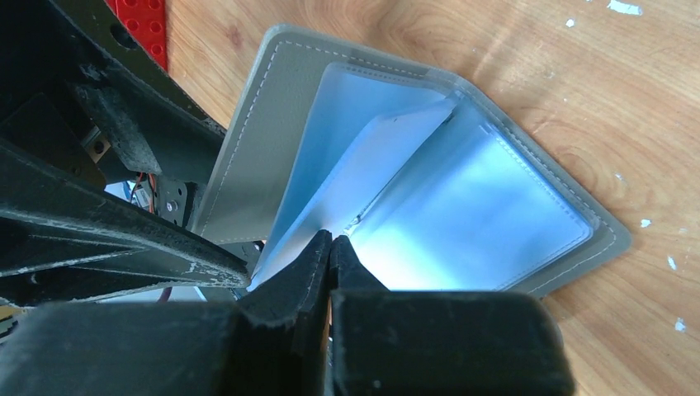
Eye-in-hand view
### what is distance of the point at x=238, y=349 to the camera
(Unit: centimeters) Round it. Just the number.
4

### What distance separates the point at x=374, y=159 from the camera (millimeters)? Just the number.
123

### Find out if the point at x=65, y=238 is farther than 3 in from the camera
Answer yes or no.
yes

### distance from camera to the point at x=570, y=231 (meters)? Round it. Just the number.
0.12

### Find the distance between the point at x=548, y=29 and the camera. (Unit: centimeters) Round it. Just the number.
12

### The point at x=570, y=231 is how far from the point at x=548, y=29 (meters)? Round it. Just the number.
0.07

